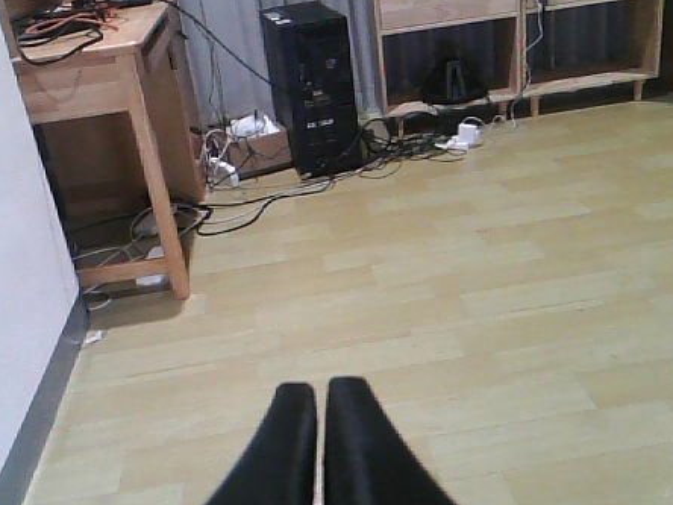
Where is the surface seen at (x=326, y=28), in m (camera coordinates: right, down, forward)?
(-0.035, -0.808, 2.699)

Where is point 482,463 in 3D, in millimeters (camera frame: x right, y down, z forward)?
(275, 396, 1427)

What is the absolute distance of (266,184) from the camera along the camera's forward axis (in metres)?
2.96

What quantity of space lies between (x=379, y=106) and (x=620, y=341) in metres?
1.85

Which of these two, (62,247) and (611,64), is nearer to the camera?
(62,247)

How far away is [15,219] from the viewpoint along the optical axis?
166.6cm

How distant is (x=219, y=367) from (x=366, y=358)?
1.179 feet

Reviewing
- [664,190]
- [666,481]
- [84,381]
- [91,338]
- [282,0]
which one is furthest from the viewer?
[282,0]

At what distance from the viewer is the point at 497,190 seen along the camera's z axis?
8.595 ft

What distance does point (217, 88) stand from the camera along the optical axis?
3.46 meters

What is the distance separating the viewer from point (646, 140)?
9.396 ft

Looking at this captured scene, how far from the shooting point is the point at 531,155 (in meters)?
2.88

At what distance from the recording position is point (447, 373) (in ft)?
5.56

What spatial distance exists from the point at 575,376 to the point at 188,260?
1.27 metres

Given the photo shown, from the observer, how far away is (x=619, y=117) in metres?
3.14

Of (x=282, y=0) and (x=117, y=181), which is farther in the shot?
(x=282, y=0)

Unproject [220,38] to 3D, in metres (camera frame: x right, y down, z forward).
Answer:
(-0.524, -0.969, 3.388)

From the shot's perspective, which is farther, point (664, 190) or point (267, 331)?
point (664, 190)

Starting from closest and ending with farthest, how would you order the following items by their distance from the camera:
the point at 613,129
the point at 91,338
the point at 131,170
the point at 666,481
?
the point at 666,481, the point at 91,338, the point at 131,170, the point at 613,129

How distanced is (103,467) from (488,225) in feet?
4.48

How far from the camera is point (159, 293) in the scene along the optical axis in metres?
2.22

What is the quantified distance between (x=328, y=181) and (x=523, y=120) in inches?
38.07

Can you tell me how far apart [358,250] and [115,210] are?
104.8cm
